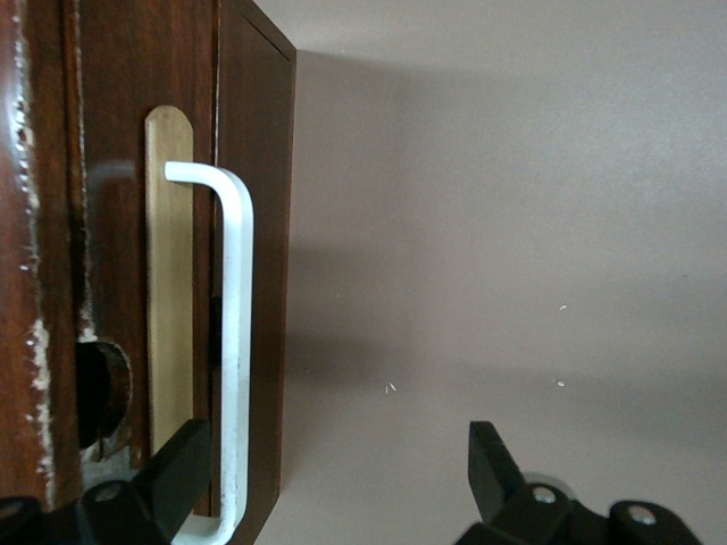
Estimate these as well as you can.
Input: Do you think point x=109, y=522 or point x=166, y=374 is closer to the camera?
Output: point x=109, y=522
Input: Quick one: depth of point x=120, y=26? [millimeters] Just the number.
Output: 140
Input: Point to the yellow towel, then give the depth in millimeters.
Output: not visible
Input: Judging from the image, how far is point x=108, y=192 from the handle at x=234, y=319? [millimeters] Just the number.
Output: 63
